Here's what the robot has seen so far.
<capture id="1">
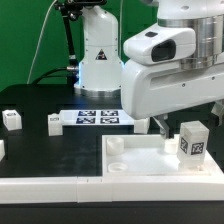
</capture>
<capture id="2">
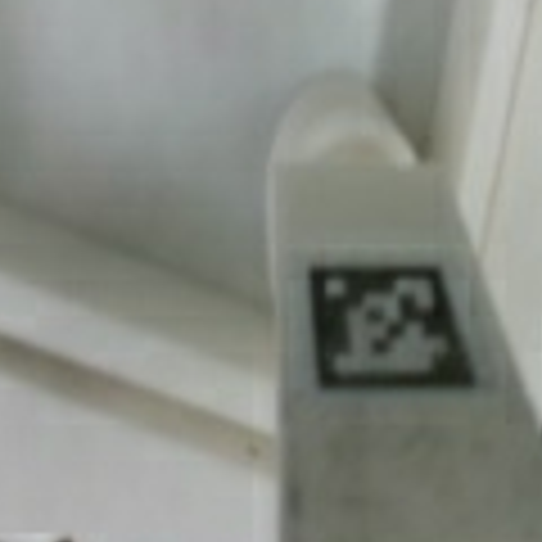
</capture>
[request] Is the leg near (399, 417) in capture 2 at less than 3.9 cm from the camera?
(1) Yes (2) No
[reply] 2
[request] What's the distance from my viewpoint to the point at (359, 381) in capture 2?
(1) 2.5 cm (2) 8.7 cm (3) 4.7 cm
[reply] 2
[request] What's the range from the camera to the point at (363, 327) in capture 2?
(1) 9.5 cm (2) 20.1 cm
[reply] 1
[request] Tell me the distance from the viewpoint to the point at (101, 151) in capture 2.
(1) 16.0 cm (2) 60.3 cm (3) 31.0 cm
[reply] 1
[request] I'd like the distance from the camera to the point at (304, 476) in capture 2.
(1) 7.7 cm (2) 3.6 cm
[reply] 1
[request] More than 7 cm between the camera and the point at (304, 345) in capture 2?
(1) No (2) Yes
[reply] 2
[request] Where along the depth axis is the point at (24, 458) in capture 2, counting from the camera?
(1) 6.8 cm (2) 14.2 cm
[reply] 2
